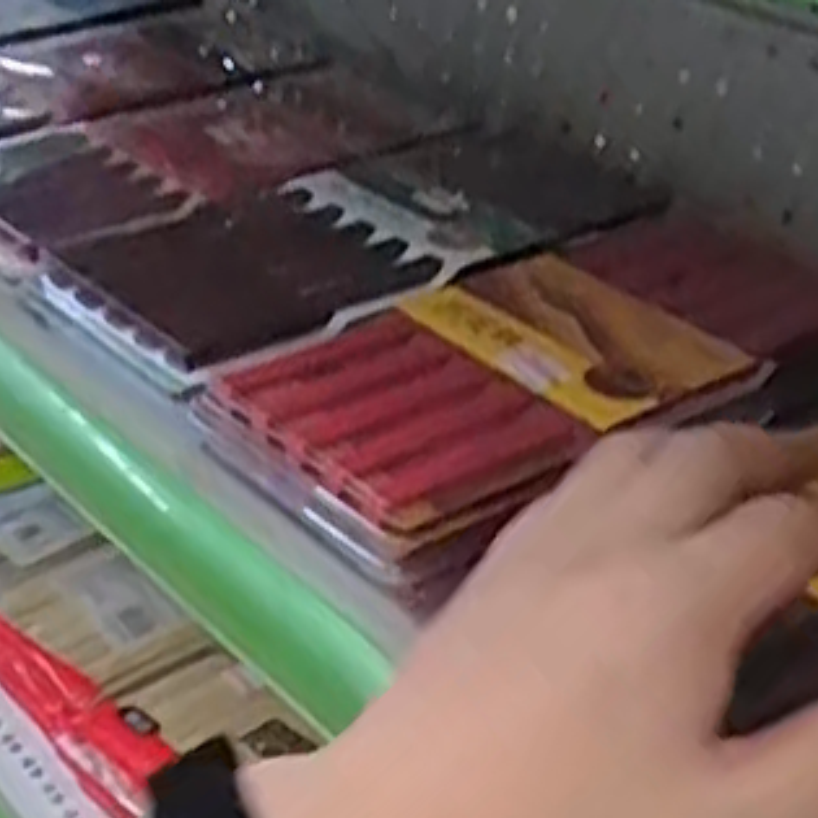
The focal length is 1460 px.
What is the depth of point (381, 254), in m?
0.58
